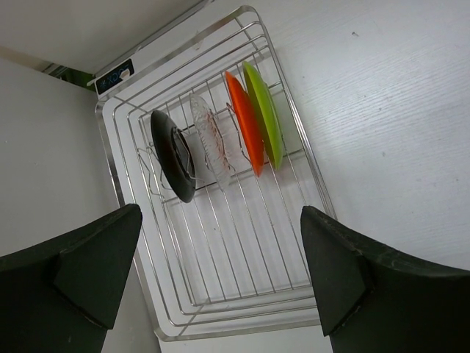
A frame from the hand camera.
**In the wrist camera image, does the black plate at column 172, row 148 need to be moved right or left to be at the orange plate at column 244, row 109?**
Right

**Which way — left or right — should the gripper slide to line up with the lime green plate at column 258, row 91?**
Right

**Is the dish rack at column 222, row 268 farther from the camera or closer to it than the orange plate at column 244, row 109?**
Farther

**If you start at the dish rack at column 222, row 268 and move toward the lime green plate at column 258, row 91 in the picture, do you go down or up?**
Up

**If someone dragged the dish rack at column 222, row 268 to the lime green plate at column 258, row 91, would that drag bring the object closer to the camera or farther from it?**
Closer

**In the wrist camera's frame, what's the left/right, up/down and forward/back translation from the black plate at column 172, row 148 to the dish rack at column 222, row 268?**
Right: 6.9cm; down: 20.0cm; forward: 10.2cm

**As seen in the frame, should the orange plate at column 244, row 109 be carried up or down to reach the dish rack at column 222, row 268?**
Down

